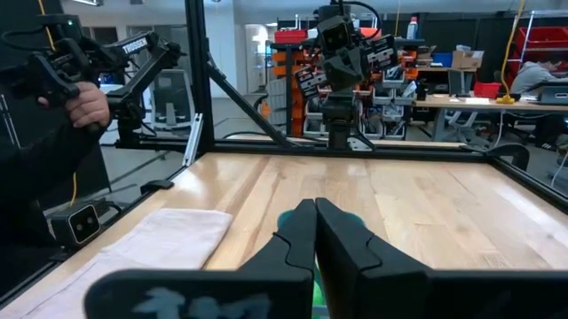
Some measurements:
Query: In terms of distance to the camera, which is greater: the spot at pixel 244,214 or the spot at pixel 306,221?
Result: the spot at pixel 244,214
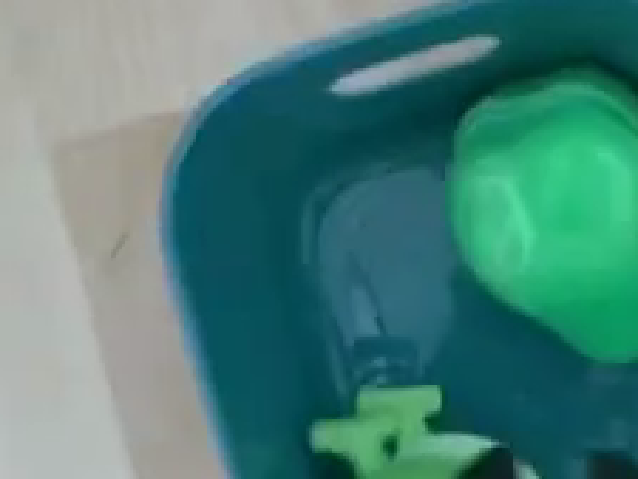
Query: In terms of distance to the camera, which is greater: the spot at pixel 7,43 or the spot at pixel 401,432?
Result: the spot at pixel 7,43
